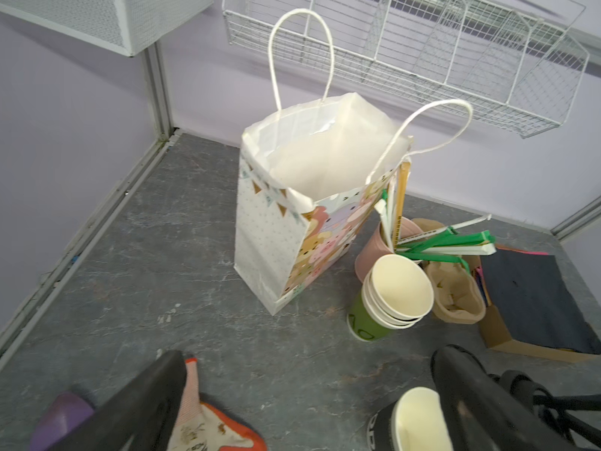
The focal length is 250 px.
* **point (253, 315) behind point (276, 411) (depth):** 70 mm
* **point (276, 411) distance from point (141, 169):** 535 mm
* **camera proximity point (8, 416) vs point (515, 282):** point (8, 416)
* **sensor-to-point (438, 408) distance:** 308 mm
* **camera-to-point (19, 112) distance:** 340 mm
